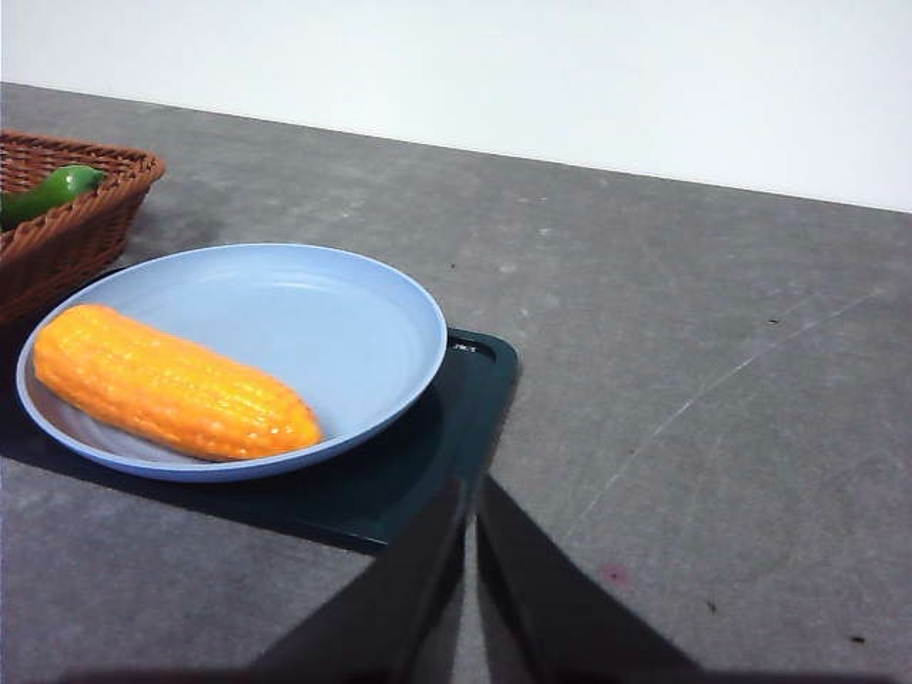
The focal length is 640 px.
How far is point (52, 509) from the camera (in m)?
0.257
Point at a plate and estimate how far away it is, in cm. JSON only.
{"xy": [328, 319], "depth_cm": 37.4}
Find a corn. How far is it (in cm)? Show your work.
Position in the image: (144, 381)
Edge pixels: (37, 335), (302, 447)
Span in pixels = sqrt((302 - 37)^2 + (447 - 335)^2) = 288 px
Actual span: about 12.6 cm
Distance = focal length * actual span / span in pixels = 640 * 12.6 / 288 = 28.0 cm
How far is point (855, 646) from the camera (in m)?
0.231
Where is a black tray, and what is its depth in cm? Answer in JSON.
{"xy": [352, 502], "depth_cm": 26.8}
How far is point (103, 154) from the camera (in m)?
0.433
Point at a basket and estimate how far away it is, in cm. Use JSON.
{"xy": [52, 252], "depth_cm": 35.2}
